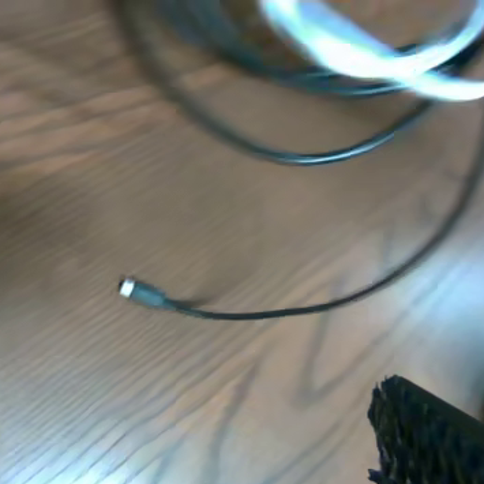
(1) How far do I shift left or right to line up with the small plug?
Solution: Left 27 millimetres
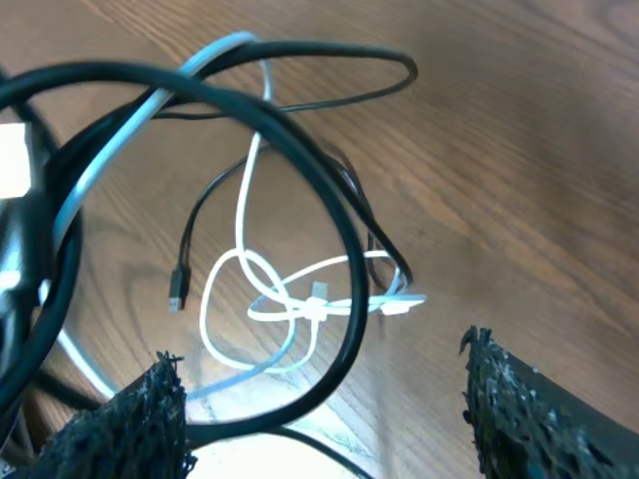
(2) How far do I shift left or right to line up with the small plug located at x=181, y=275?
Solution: Left 126 millimetres
